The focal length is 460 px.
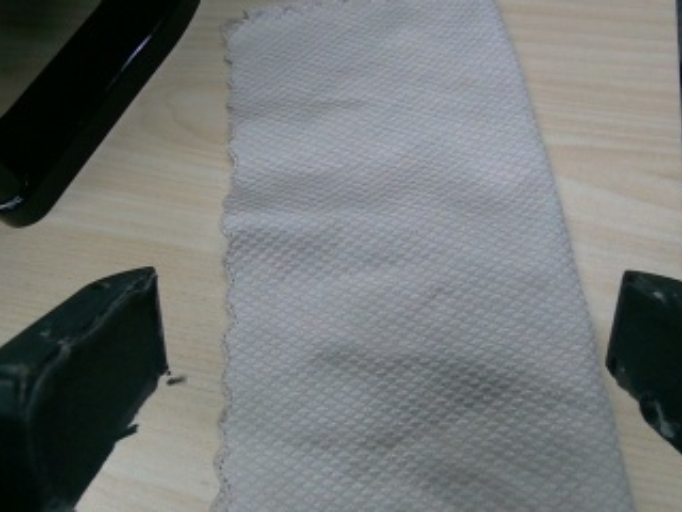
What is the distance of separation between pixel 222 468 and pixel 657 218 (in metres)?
0.174

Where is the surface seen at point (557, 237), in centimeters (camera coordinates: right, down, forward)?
(7.8, -0.7, 16.6)

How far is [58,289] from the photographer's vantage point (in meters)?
0.179

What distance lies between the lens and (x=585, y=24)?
20.2 cm

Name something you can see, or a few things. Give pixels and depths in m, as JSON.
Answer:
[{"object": "grey cloth", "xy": [406, 257], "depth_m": 0.170}]

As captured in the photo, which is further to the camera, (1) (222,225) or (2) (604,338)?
(1) (222,225)

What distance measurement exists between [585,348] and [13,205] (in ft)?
0.718

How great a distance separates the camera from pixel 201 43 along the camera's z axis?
0.220 metres

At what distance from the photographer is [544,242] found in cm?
16.6

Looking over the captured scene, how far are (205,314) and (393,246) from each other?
7.3 centimetres

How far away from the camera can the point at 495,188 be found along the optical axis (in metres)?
0.176

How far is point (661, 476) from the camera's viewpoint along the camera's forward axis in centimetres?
13.6

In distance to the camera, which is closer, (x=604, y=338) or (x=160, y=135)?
(x=604, y=338)

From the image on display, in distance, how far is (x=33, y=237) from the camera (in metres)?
0.189

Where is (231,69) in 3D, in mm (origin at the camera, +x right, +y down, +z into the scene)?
(-50, -86, 212)

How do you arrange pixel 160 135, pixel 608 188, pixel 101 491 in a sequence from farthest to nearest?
pixel 160 135 → pixel 608 188 → pixel 101 491

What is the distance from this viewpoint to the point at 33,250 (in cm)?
18.7
